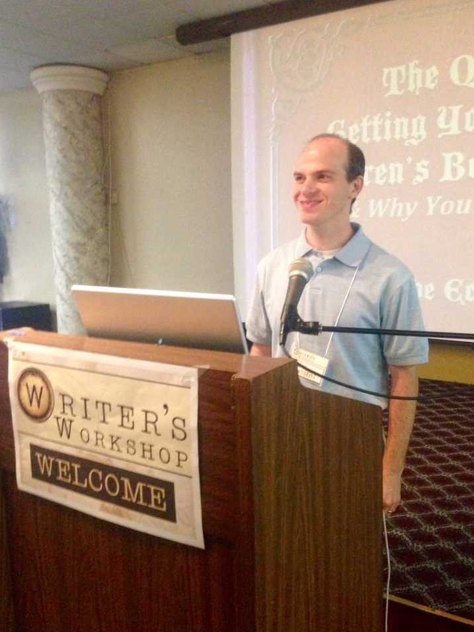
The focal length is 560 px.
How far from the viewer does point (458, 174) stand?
10.1 feet

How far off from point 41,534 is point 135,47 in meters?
3.96

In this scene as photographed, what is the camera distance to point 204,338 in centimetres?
93

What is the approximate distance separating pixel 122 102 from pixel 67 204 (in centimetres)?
99

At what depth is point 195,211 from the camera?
4502 mm

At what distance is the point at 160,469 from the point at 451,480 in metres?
2.00

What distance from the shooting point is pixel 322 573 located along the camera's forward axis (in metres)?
0.88

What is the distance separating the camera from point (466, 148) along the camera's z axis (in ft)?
9.94

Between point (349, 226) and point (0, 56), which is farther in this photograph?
point (0, 56)

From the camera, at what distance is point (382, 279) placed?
1.35 m

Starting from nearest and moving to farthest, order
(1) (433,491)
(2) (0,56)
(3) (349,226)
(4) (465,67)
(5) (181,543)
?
1. (5) (181,543)
2. (3) (349,226)
3. (1) (433,491)
4. (4) (465,67)
5. (2) (0,56)

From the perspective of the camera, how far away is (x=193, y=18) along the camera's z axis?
3.65 m

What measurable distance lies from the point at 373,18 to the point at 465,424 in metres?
2.32

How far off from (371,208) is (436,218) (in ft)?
1.24

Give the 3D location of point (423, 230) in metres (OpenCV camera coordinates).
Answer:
(1.07, -0.50, 3.24)

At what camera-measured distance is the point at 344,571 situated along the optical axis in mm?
953

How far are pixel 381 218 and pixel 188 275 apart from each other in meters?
1.83

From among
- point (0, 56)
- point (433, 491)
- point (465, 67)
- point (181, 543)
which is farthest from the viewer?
point (0, 56)

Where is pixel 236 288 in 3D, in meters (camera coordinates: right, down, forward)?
(0.00, -0.19, 3.95)

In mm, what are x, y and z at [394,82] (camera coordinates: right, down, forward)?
(890, -1317, 3172)

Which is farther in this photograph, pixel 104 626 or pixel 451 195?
pixel 451 195

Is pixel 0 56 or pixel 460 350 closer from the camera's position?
pixel 460 350

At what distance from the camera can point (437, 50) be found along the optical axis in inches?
119
